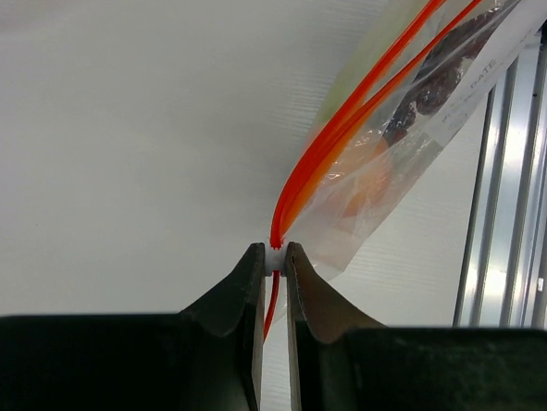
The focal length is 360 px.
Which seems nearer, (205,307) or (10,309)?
(205,307)

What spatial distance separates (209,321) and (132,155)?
1.090 ft

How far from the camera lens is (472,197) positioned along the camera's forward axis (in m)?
0.365

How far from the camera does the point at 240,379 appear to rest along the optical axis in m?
0.067

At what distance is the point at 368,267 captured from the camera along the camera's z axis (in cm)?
36.2

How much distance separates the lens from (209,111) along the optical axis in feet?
1.218

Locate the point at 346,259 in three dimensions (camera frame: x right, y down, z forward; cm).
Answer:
(7.1, 5.2, 34.9)

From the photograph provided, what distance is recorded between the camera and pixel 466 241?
0.363 m

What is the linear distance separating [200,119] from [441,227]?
0.269 m

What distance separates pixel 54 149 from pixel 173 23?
0.180 metres

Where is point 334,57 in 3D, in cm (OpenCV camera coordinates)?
(6.3, -15.2, 37.3)

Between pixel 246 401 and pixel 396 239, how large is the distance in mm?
313

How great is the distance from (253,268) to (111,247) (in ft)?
0.977

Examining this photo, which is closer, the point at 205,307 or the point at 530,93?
the point at 205,307

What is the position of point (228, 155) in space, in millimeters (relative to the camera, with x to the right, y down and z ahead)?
(-46, -51, 369)

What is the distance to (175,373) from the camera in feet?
0.126

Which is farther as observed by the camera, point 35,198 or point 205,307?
point 35,198

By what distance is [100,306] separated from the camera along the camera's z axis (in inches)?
14.26

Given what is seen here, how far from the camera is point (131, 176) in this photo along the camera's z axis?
36.9 centimetres

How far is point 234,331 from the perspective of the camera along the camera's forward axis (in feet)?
0.211

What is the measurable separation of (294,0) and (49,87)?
272 mm
